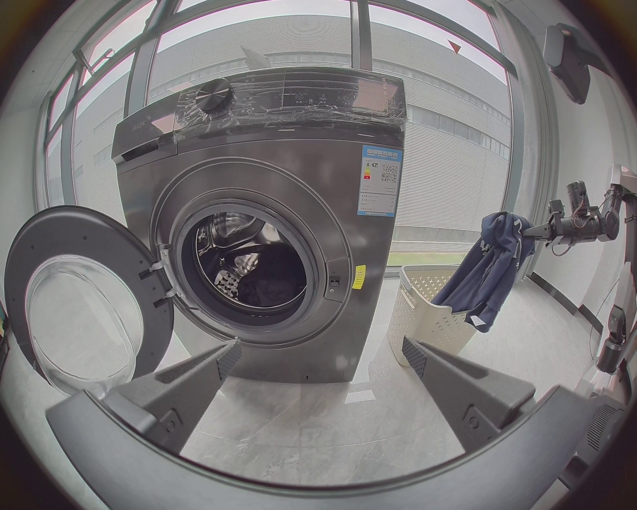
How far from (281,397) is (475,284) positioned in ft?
2.34

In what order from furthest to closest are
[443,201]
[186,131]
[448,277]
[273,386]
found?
[443,201]
[448,277]
[273,386]
[186,131]

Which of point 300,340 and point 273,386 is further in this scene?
point 273,386

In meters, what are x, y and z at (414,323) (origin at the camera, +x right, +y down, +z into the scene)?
(0.319, 0.233, 0.507)

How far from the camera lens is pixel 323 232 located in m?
0.29

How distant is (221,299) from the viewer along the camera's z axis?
1.402ft

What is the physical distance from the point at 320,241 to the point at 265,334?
284mm

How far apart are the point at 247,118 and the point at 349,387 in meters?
0.78

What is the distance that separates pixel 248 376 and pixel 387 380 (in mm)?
518

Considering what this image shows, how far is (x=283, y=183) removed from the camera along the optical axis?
0.26 metres

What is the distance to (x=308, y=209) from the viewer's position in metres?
0.28

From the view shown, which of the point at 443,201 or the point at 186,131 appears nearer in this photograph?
the point at 186,131

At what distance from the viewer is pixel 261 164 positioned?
0.787 feet

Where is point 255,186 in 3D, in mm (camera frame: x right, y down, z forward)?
(-103, -110, 260)

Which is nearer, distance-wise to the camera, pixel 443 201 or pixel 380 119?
pixel 380 119

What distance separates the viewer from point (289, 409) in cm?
44.6

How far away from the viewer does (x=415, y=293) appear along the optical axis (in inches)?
19.45

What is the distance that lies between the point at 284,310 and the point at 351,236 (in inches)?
10.47

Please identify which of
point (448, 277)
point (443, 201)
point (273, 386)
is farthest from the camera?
point (443, 201)

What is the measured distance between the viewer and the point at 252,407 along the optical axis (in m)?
0.44

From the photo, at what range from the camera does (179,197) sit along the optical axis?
0.851 ft

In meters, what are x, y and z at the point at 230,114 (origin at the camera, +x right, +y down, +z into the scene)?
(-0.130, -0.207, 0.193)

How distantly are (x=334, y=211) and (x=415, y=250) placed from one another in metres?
1.17
